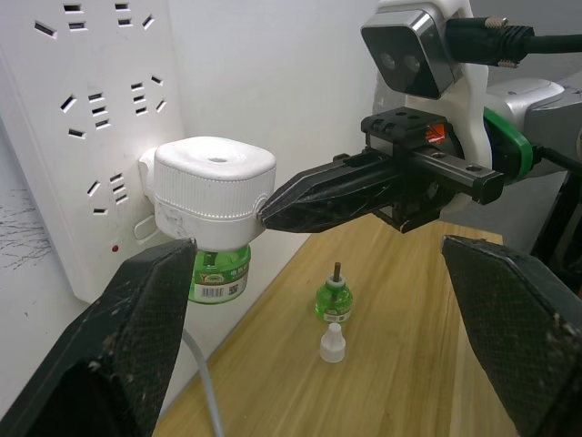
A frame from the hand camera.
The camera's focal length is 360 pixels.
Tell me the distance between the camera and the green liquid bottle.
approx. 18.0 centimeters
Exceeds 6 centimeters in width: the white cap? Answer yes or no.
no
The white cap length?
approx. 4.1 centimeters
